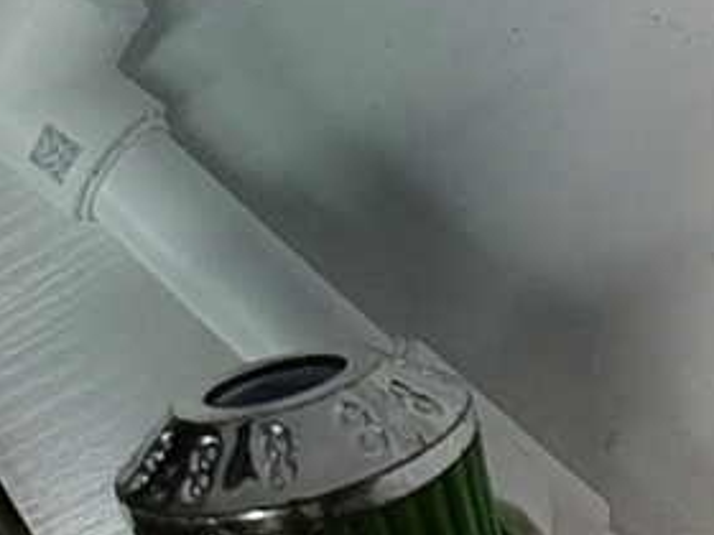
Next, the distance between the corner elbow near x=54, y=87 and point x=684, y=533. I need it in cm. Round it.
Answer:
19 cm
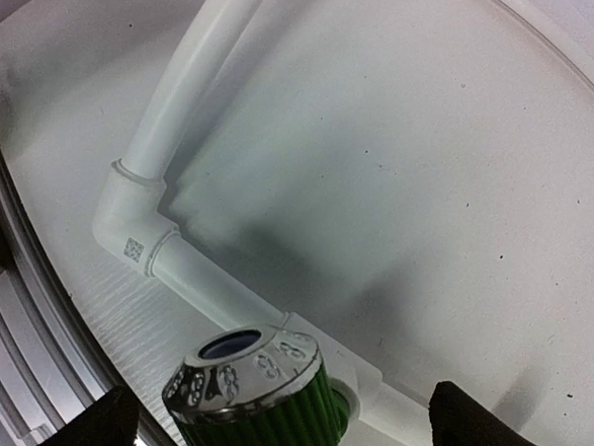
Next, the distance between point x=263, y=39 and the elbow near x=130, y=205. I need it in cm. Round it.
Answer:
16 cm
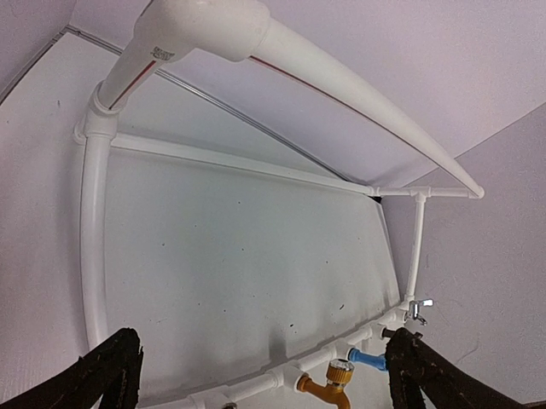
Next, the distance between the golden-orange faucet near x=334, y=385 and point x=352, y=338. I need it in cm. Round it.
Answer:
24 cm
